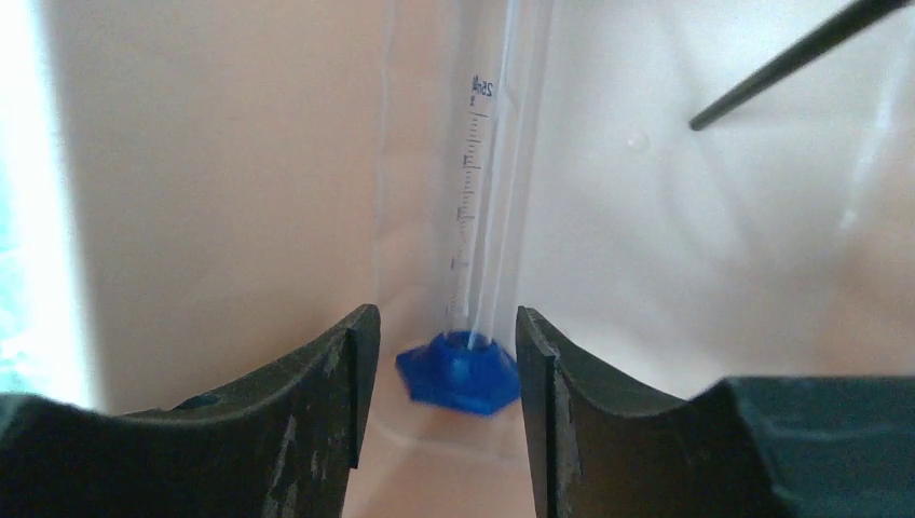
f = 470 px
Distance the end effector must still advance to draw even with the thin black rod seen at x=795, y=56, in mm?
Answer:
Roughly 18 millimetres.
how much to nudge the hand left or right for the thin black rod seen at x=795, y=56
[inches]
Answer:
Just about 3.1 inches to the right.
